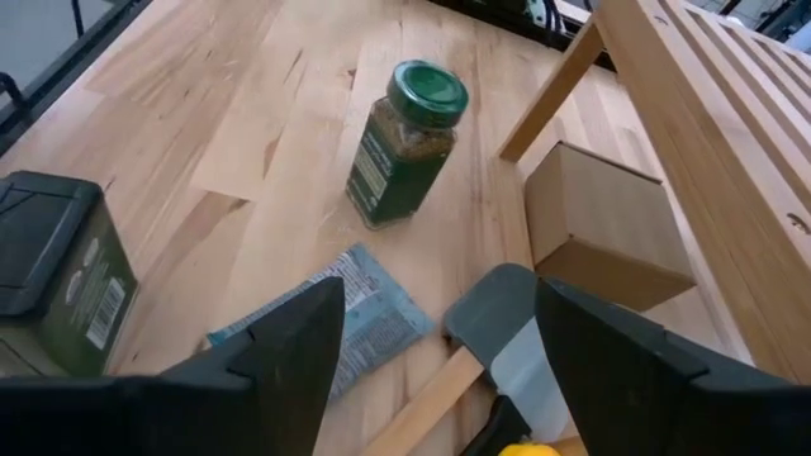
The left/right gap between the gripper fingers and the dark tin at (57, 274) measures 12.8cm to the left.
Relative to the jaws, the side-to-side position of the grey pouch at (368, 316) is 3.0cm to the left.
Projected onto the approach axis, the distance from the fingertips to the grey pouch at (368, 316) comes to 10.2cm.
To be aimed dead at the grey pouch at (368, 316), I should move in my camera view down.
